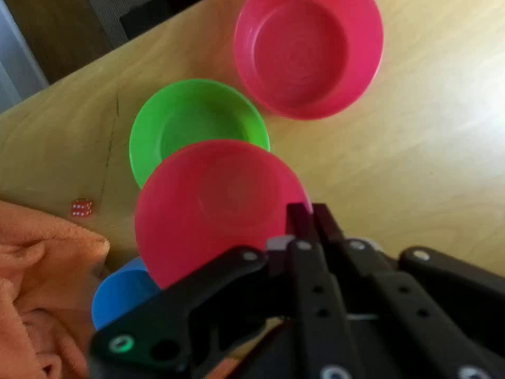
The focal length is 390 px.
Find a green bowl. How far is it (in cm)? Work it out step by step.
Location: (196, 111)
Opposite edges: (129, 143), (254, 107)
Size in the image = √((254 − 129)² + (143 − 107)²) = 130 px
Actual size ≈ 11.0 cm
Distance = focal length × actual size ÷ size in the image = 390 × 11.0 ÷ 130 = 33.0 cm
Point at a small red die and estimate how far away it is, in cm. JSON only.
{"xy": [81, 204], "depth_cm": 37.2}
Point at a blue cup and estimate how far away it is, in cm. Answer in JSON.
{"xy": [128, 287], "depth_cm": 33.5}
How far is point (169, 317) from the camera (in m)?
0.093
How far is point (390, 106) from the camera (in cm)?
36.0
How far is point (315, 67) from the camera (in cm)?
35.4
